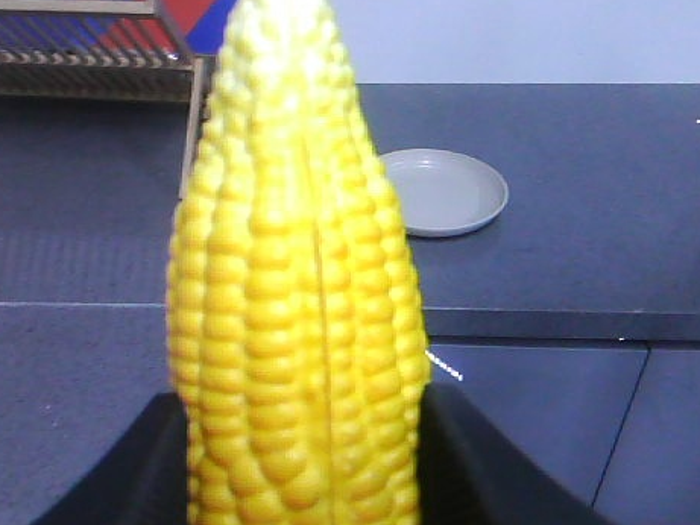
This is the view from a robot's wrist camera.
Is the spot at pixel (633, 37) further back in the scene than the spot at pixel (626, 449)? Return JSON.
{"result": true}
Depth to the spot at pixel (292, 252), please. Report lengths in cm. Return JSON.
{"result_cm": 10.8}
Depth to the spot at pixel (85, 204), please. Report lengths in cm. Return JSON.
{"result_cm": 94.0}
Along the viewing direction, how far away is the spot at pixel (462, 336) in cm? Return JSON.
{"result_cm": 85.1}
